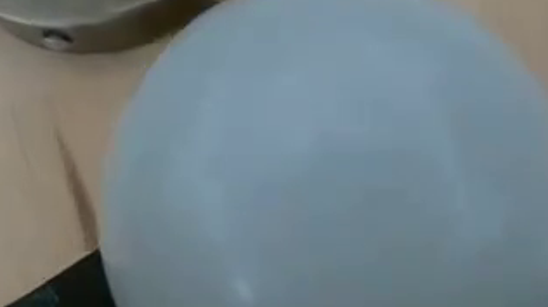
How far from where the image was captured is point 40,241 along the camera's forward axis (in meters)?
0.16

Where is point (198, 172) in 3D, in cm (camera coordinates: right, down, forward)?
(-0.9, 0.2, 6.5)

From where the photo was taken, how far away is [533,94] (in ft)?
0.23

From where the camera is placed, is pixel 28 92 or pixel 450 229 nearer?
pixel 450 229

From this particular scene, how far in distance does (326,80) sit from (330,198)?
1.4cm

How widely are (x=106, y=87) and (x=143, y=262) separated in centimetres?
10.6

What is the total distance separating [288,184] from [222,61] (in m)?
0.02

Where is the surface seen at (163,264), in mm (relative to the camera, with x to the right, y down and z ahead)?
(-13, 13, 65)

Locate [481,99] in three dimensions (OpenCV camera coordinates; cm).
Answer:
(2.5, -0.6, 6.6)

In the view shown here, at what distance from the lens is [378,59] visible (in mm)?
66

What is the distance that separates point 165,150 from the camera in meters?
0.07

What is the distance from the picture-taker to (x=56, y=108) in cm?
16.3

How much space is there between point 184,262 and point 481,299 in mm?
34

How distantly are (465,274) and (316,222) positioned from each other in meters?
0.02

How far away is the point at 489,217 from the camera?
0.208 ft

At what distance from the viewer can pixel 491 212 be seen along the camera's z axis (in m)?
0.06

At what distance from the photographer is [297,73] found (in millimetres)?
66

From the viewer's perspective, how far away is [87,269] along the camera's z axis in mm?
76

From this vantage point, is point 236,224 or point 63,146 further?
point 63,146

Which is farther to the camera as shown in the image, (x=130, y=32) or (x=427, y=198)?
(x=130, y=32)
